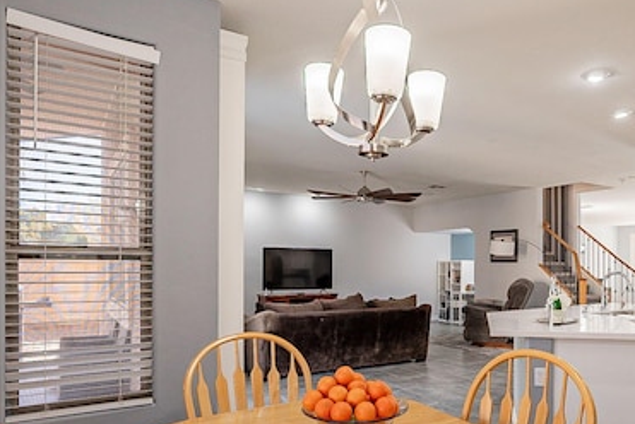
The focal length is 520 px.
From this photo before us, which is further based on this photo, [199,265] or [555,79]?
[555,79]

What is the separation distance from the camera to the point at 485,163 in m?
6.57

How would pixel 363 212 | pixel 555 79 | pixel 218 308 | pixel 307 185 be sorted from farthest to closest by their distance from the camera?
1. pixel 363 212
2. pixel 307 185
3. pixel 555 79
4. pixel 218 308

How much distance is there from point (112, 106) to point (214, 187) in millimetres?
559

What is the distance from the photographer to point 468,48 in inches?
127

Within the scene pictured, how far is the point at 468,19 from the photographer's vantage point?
9.32ft

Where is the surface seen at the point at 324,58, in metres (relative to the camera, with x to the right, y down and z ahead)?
(0.07, -1.00, 3.55)

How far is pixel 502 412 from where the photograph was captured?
1.62 meters

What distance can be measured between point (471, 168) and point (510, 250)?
2527 mm

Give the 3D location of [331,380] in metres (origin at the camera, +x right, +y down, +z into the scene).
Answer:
(0.04, 0.44, 1.33)

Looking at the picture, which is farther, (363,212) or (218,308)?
(363,212)

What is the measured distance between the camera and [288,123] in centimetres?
515

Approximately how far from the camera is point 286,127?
17.3 ft

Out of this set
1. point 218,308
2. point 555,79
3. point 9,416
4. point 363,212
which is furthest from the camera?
point 363,212

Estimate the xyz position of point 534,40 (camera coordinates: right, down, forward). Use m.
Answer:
(1.31, -1.03, 3.03)

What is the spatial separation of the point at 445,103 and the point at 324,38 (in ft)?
4.94

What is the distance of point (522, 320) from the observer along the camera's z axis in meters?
3.39

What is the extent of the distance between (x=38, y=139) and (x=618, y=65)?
3345 mm

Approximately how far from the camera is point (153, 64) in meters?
2.67

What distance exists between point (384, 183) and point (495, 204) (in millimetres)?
2251

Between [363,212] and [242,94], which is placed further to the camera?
[363,212]

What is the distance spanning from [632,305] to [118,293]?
4455 millimetres

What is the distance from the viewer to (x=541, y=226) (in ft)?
27.4
